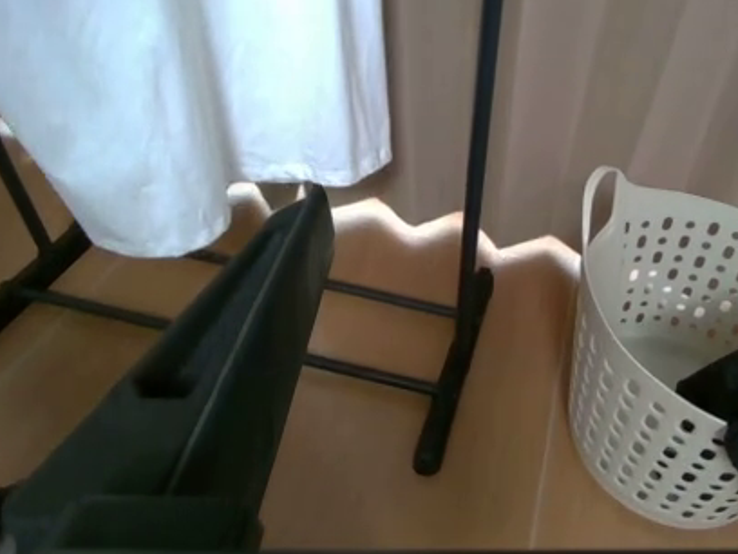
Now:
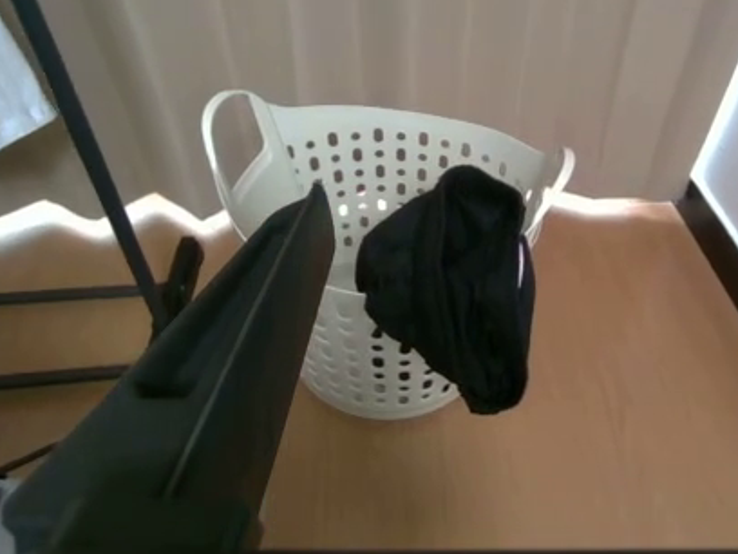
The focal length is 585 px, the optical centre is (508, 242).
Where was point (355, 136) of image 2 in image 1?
[689, 225]
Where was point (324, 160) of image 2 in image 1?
[651, 240]
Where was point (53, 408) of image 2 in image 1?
[359, 394]
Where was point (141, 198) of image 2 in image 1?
[450, 216]
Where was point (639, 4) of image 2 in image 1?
out of view
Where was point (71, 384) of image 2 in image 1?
[375, 377]
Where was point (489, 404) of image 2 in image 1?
out of view
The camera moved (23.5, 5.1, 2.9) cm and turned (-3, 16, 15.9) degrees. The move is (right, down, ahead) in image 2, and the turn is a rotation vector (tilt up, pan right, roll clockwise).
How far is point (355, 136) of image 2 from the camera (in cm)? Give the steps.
In image 1: (689, 225)
Lens distortion: small
With the camera's turn undone = (689, 225) rotated by (3, -16, -15.9) degrees = (507, 171)
Disparity in x = 507 − 355 = 152 px
Pixels from centre = 507 − 508 = -1 px
Depth = (focal length × move right − pixels from centre × move ahead) ÷ disparity = (585 × 23.5 − (-1) × 2.9) ÷ 152 = (13747.5 − (-2.9)) ÷ 152 = 13750.4 ÷ 152 = 90.5 cm
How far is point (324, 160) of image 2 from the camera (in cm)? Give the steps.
In image 1: (651, 240)
Lens distortion: small
With the camera's turn undone = (651, 240) rotated by (3, -16, -15.9) degrees = (477, 194)
Disparity in x = 477 − 324 = 153 px
Pixels from centre = 477 − 508 = -31 px
Depth = (focal length × move right − pixels from centre × move ahead) ÷ disparity = (585 × 23.5 − (-31) × 2.9) ÷ 153 = (13747.5 − (-89.9)) ÷ 153 = 13837.4 ÷ 153 = 90.4 cm
